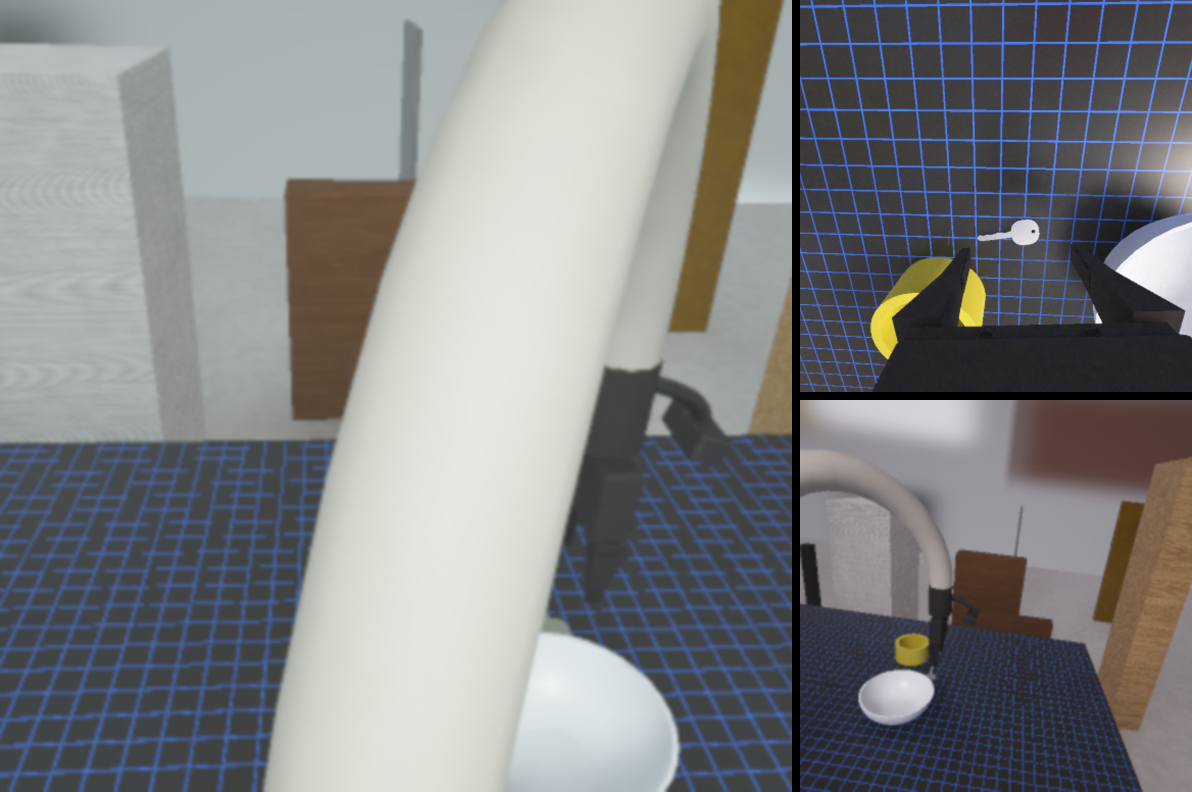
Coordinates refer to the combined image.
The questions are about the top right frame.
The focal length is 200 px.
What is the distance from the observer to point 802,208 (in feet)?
0.636

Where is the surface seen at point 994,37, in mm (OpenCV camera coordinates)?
(-1, -116, 145)

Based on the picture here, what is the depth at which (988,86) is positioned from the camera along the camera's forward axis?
15.4cm

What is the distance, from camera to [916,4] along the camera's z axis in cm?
14.2

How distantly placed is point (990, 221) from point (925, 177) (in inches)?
2.81

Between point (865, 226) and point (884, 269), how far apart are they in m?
0.052

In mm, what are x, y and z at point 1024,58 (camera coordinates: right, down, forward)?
(22, -102, 148)

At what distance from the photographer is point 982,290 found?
20.3 cm

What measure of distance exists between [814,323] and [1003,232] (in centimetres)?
25.7

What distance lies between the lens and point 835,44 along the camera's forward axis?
0.151 metres

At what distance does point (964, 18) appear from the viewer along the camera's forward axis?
0.142 m

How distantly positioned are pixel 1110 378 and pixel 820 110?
0.239 m

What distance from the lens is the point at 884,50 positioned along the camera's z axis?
0.151 m

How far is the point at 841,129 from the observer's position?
17.0cm
